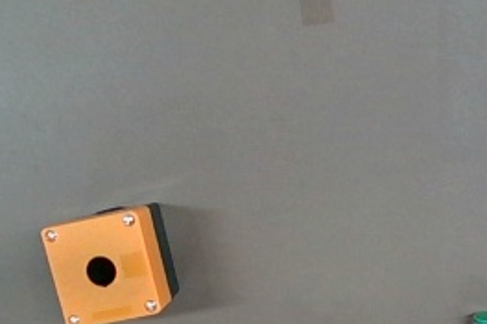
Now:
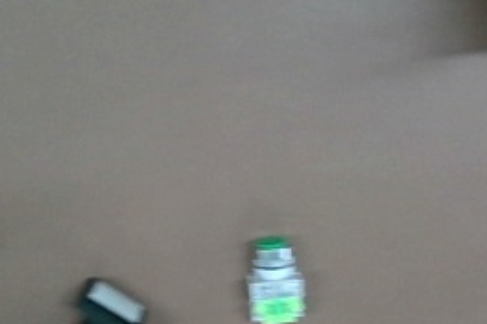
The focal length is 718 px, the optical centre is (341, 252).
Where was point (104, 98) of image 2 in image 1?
[348, 175]
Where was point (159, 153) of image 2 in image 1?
[392, 227]
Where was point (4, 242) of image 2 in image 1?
[249, 298]
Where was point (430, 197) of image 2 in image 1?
out of view
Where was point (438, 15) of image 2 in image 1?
out of view
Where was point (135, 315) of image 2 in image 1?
out of view
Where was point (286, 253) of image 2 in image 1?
out of view
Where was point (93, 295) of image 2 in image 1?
out of view
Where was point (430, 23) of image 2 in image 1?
out of view
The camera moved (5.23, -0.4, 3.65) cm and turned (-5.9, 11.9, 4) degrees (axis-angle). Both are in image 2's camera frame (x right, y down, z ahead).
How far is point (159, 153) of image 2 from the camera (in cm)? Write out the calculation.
Same point in image 1: (392, 227)
Lens distortion: small
Without the rotation = (392, 227) rotated by (5.9, -11.9, -4) degrees = (237, 153)
Parallax in x = 237 - 159 = 78 px
Pixels from centre = 237 - 341 = -104 px
Depth = (focal length * move right - pixels from centre * move ahead) / parallax = (718 * 5.23 - (-104) * 3.65) / 78 = (3755.14 - (-379.6)) / 78 = 4134.74 / 78 = 53.0 cm
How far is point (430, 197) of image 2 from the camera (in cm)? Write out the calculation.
Same point in image 1: out of view, so can't triangulate
Estimated depth: about 58.3 cm
